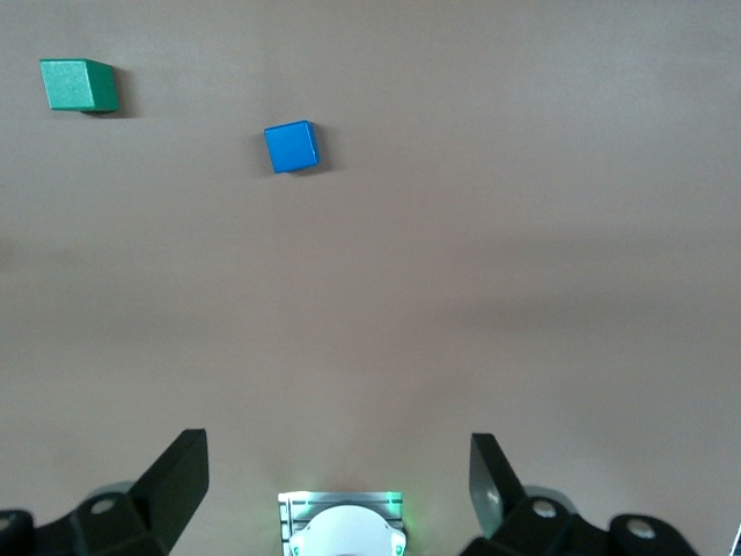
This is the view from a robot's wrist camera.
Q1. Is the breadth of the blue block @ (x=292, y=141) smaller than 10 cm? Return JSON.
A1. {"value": true}

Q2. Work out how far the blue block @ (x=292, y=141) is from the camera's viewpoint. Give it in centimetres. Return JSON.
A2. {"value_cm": 49.4}

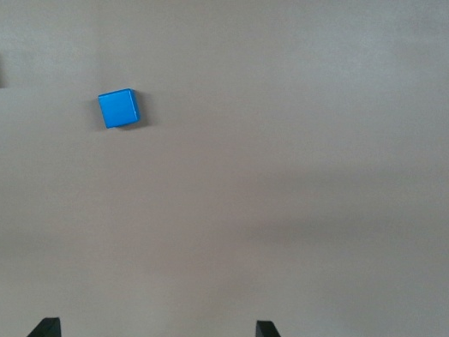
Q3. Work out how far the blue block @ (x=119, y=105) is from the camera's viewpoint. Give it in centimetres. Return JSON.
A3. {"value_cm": 49.2}

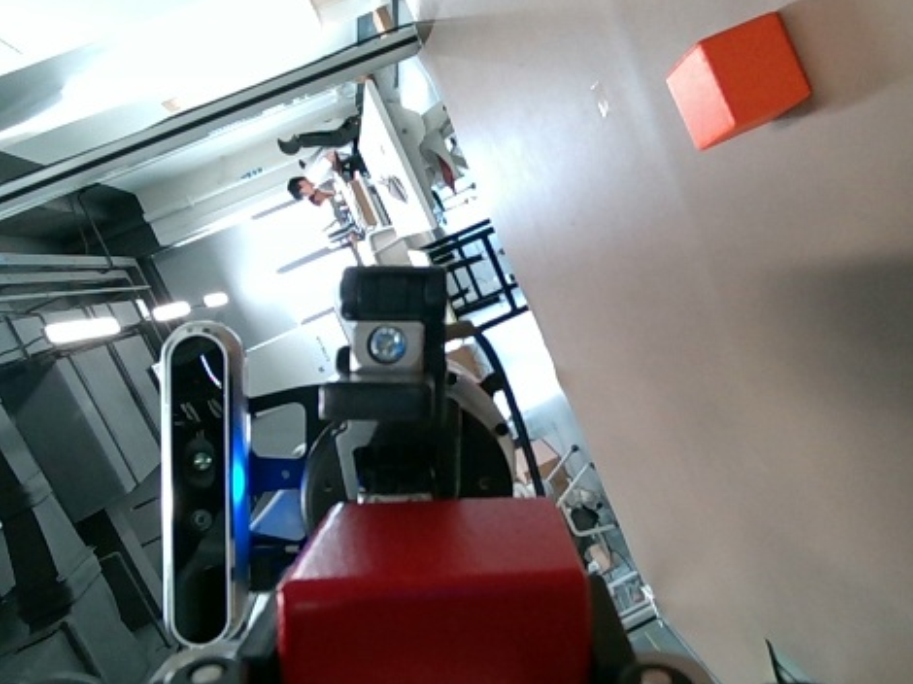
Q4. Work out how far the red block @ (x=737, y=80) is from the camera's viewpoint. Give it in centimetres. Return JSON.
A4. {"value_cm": 39.0}

